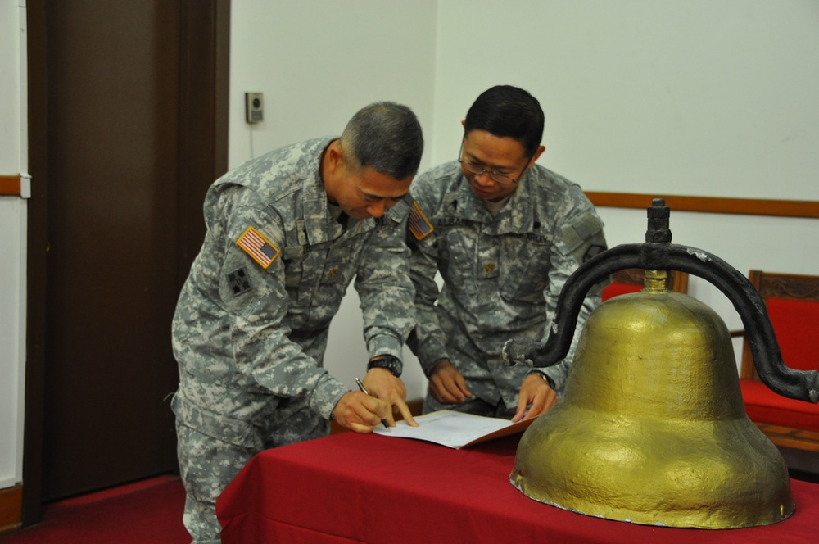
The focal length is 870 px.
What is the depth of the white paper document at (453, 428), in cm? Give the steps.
Edges: (373, 432), (532, 420)
Physical size ≈ 29.0 cm
Apparent size = √((532 − 373)² + (432 − 420)²) = 159 px
Depth = focal length × physical size ÷ apparent size = 870 × 29.0 ÷ 159 = 158.7 cm
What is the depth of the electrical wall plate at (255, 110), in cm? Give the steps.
Edges: (254, 91), (255, 124)
Physical size ≈ 12.6 cm
Apparent size = √((255 − 254)² + (124 − 91)²) = 33 px
Depth = focal length × physical size ÷ apparent size = 870 × 12.6 ÷ 33 = 332.2 cm
